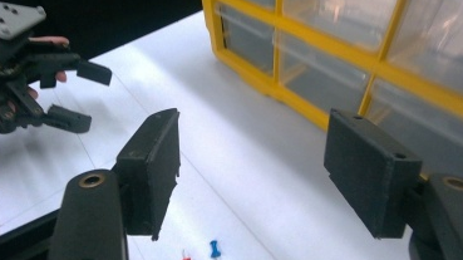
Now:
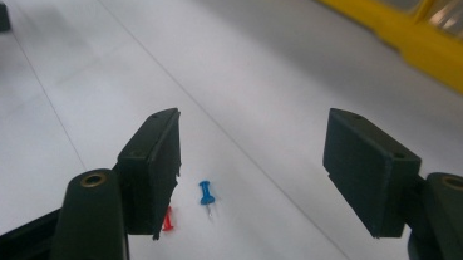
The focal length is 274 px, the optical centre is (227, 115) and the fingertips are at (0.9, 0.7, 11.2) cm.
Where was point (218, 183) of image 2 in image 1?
[223, 242]
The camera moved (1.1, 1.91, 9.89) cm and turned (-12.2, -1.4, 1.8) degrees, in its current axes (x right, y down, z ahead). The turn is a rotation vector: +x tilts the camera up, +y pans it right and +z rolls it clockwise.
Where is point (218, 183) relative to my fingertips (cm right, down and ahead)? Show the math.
In image 1: (223, 242)
Lens distortion: small, but there's too little parallax to triangulate reliably
Depth by eye ≈ 17.6 cm
Right of the camera = (x - centre x) * depth / focal length = (218 - 227) * 17.6 / 274 = -0.6 cm
Down from the camera = (y - centre y) * depth / focal length = (183 - 115) * 17.6 / 274 = 4.4 cm
From the fingertips = (right, down, depth) - fingertips = (-0.6, 4.4, 17.6) - (0.9, 0.7, 11.2) = (-1.5, 3.7, 6.4) cm
Between the fingers? no
